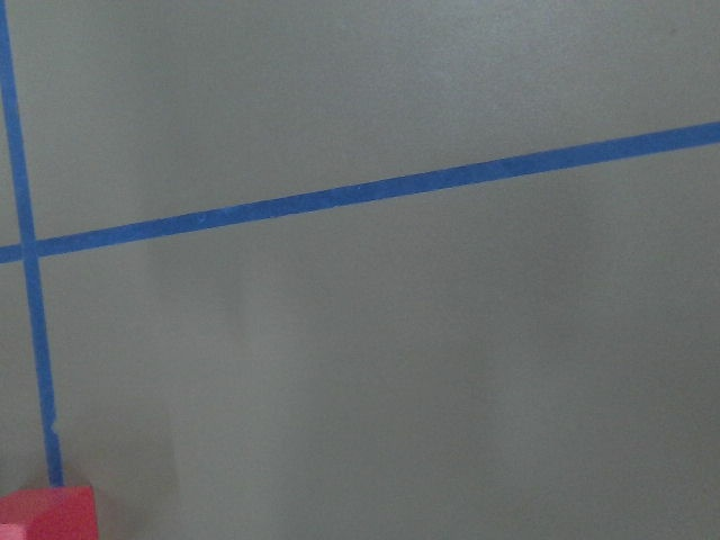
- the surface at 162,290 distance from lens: 29.2 cm
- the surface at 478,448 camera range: 26.4 cm
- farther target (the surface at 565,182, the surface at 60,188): The surface at 60,188
